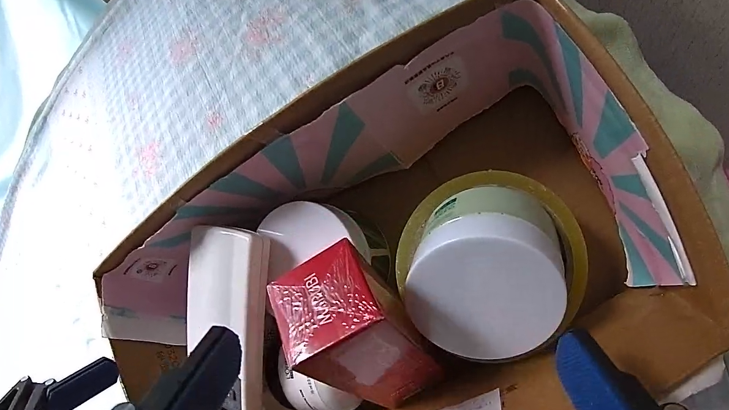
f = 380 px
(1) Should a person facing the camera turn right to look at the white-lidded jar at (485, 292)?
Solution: No
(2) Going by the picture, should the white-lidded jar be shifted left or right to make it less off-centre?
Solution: Left
